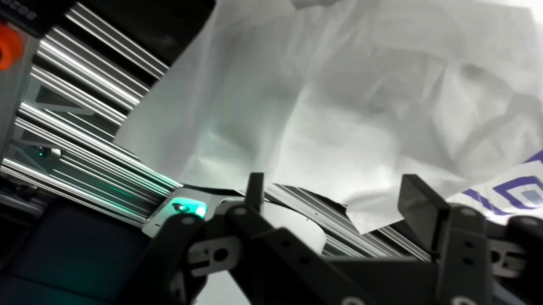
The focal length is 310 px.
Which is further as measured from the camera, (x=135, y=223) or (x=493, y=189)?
(x=135, y=223)

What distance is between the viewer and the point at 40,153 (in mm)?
291

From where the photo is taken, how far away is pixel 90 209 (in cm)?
37.2

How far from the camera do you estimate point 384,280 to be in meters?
0.087

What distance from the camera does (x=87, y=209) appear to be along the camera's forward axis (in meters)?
0.370

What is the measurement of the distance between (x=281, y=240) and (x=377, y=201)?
0.117 m

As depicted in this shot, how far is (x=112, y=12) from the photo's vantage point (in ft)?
0.587

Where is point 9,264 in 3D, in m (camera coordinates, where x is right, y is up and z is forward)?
(-0.264, -0.112, 0.312)

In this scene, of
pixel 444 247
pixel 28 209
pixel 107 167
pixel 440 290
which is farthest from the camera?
pixel 28 209

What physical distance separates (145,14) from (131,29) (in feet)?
0.056

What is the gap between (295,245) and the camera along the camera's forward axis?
0.092 meters

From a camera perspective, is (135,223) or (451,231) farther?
(135,223)

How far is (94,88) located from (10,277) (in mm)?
254

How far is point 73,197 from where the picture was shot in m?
0.340

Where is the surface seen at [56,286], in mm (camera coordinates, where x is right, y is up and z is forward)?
(-223, -137, 320)

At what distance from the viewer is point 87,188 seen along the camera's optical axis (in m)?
0.327

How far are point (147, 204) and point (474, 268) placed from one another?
33.0 centimetres
